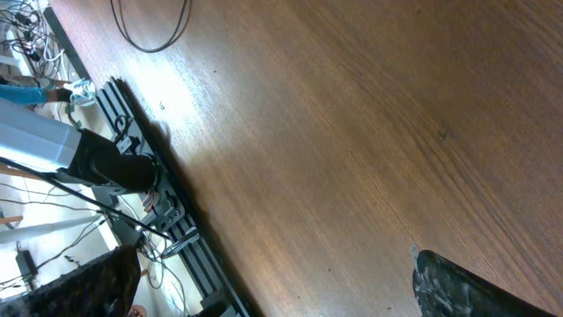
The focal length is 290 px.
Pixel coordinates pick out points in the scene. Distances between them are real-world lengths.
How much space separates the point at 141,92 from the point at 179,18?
151mm

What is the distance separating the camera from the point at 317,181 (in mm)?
403

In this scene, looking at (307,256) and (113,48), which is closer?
(307,256)

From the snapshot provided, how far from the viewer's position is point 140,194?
18.89 inches

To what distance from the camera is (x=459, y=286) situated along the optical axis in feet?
0.236

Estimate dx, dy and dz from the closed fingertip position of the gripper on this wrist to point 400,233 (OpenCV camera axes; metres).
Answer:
(0.156, 0.062, 0.269)

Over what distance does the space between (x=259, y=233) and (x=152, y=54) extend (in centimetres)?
37.2

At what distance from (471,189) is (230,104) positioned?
0.349 m

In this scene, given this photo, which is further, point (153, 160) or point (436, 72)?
point (153, 160)

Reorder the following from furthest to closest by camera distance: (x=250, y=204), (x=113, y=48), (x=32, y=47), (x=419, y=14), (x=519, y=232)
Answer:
1. (x=32, y=47)
2. (x=113, y=48)
3. (x=250, y=204)
4. (x=419, y=14)
5. (x=519, y=232)

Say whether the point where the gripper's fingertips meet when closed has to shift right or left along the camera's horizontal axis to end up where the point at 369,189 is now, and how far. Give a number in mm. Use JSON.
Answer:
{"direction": "right", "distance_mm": 121}

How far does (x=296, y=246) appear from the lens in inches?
16.28

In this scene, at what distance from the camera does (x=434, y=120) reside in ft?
1.152

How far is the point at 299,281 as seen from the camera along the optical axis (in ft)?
1.349

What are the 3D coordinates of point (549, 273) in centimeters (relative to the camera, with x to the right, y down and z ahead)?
(29.5, 12.5, 30.9)

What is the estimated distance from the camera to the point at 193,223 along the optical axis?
0.456 metres

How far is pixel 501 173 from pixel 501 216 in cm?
5.0

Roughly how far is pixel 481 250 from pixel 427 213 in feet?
0.227

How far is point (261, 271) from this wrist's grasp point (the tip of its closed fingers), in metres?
0.366

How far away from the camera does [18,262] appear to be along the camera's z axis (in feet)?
6.153

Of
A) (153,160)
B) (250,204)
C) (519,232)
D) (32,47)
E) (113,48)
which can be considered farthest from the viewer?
(32,47)

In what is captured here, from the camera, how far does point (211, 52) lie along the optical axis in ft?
1.540

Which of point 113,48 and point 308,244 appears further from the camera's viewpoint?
point 113,48

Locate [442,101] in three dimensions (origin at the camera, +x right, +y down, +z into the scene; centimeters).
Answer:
(20.1, -6.9, 34.8)

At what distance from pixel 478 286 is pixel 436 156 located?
319 millimetres

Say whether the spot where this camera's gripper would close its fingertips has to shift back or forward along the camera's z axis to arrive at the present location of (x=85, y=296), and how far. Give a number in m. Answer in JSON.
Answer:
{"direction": "back", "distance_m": 0.026}

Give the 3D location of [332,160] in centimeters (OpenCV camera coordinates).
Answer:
(7.4, 0.3, 39.6)
